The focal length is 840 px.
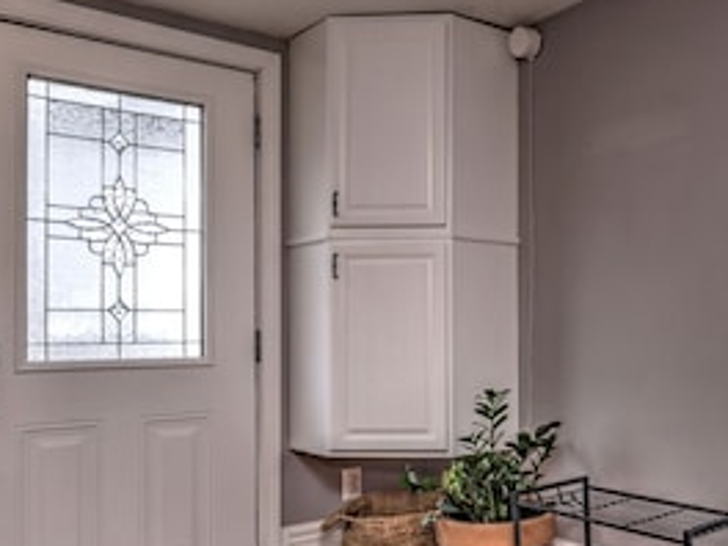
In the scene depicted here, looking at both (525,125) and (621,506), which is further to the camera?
(525,125)

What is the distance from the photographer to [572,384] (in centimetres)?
276

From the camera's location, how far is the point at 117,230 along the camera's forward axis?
299 centimetres

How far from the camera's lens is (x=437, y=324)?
9.50 ft

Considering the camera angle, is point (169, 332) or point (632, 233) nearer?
point (632, 233)

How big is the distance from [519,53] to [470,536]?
5.49 feet

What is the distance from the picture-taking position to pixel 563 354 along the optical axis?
281cm

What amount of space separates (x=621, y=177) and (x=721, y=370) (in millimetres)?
721

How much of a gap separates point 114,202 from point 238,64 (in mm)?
662

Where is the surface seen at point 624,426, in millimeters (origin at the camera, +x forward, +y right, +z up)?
(2513, 820, -482)

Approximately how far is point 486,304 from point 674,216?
0.80 meters

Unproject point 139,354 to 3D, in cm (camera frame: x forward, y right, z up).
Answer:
(301, -70, -28)

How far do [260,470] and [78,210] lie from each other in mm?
1051

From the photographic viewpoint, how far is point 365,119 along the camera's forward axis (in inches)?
117

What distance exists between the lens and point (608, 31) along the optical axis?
2.67 meters

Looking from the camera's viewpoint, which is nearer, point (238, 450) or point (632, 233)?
point (632, 233)

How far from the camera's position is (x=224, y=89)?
3186 millimetres

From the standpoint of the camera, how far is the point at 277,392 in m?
3.17

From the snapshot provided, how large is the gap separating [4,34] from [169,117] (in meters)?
0.50

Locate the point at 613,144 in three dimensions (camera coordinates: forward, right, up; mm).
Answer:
(2619, 805, 415)

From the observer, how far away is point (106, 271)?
2.98 metres
